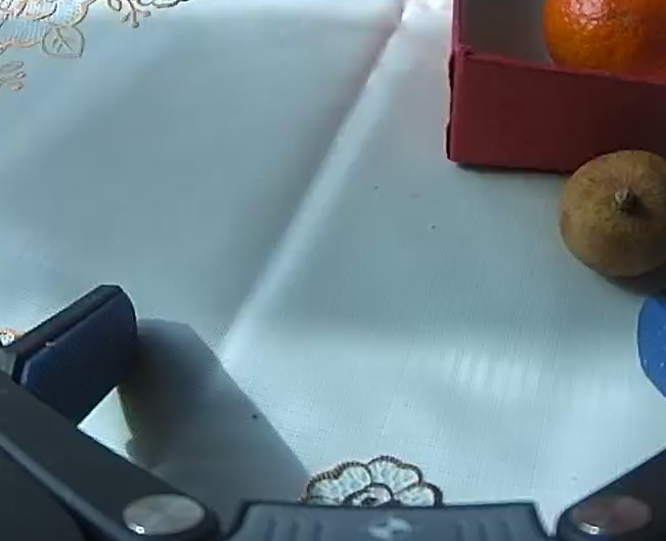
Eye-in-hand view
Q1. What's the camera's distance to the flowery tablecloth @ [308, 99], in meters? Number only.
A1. 0.208

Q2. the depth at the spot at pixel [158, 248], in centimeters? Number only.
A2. 17.5

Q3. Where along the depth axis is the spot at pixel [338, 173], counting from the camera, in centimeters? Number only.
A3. 19.0

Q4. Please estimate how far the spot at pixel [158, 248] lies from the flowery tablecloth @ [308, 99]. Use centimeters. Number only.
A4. 6.4

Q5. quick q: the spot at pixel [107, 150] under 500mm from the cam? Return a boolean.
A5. true

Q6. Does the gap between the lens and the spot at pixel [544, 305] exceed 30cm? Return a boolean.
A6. false

